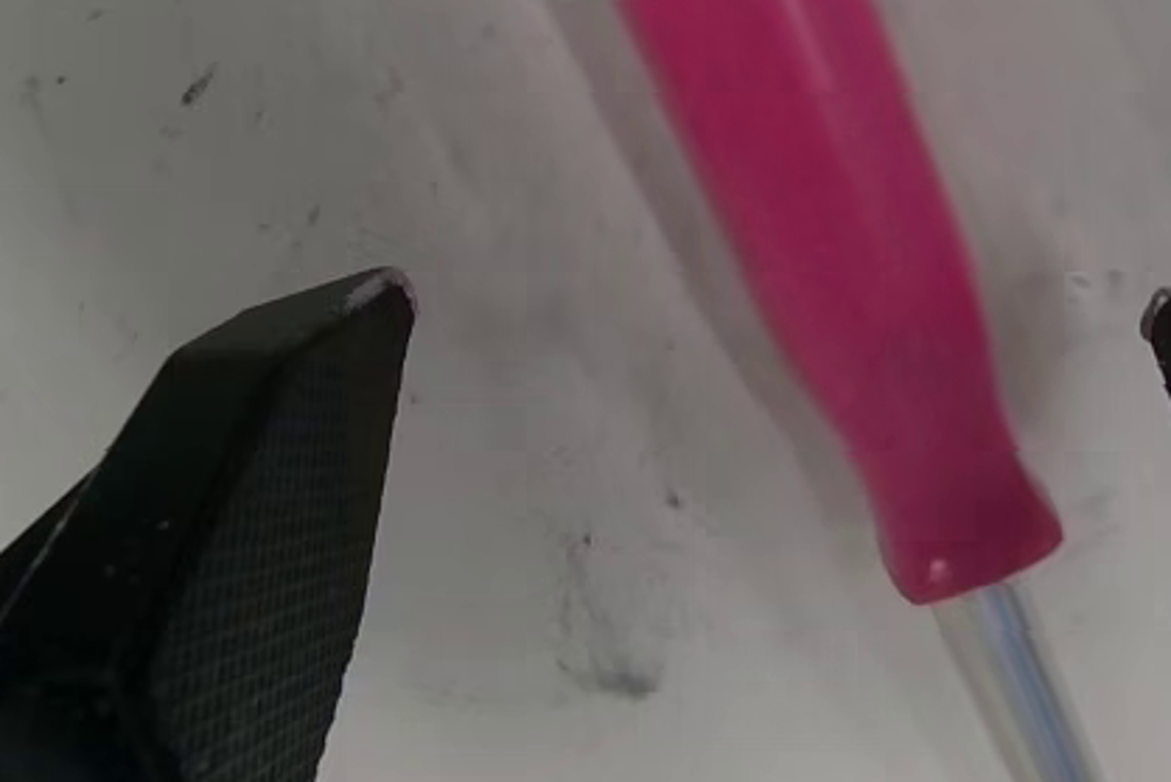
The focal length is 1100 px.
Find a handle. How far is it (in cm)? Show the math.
Location: (791, 259)
Endpoints: (704, 187), (905, 101)
Apparent size = sqrt((905 - 704)^2 + (187 - 101)^2) = 219 px
Actual size ≈ 1.8 cm
Distance = focal length * actual size / apparent size = 1100 * 1.8 / 219 = 9.0 cm
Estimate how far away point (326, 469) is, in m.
0.079
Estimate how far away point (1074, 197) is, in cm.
10.9
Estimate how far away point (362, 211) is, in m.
0.106
